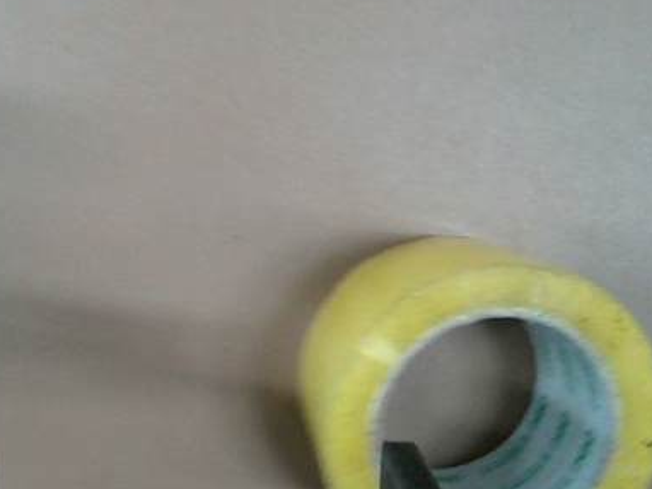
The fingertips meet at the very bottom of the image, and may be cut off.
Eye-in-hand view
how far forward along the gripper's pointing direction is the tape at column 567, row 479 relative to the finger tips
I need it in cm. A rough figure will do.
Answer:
about 5 centimetres
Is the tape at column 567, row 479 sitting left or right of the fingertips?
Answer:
right
